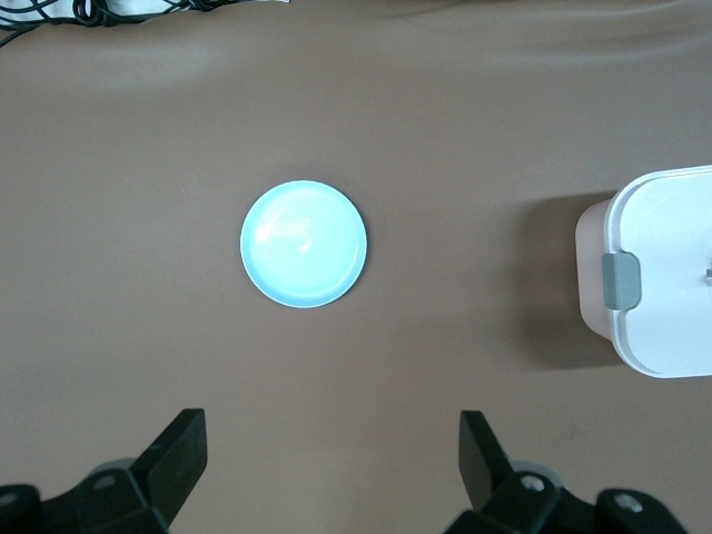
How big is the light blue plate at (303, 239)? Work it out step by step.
Real size ≈ 18.6 cm
Opposite edges: (258, 199), (348, 289)
Size in the image = √((348 − 258)² + (289 − 199)²) = 127 px
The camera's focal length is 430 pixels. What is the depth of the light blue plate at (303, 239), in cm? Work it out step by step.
Depth = focal length × real size / size in the image = 430 × 18.6 / 127 = 63.0 cm
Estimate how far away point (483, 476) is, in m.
0.120
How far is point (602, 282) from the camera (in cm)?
50.1
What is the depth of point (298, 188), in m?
0.630
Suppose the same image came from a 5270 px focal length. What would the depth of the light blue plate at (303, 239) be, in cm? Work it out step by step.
Depth = focal length × real size / size in the image = 5270 × 18.6 / 127 = 771.8 cm
